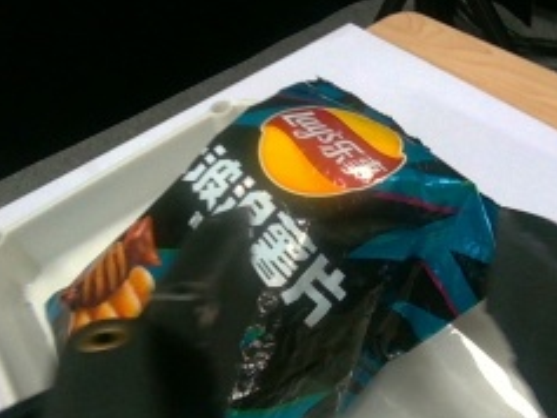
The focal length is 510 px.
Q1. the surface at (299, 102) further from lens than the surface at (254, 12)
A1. No.

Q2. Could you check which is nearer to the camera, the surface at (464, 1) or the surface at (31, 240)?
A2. The surface at (31, 240) is nearer the lens.

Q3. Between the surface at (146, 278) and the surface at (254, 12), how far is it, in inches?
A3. About 47.3 inches, straight-line.

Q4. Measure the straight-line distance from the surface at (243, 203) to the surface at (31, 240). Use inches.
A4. Estimated: 7.5 inches.

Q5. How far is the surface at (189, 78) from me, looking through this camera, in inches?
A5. I'd say 51.9 inches.

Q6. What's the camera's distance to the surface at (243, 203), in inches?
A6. Roughly 7.8 inches from the viewpoint.

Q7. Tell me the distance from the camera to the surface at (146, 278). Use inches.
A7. Somewhere near 8.5 inches.

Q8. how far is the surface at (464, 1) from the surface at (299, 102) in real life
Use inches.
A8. I'd say 50.8 inches.

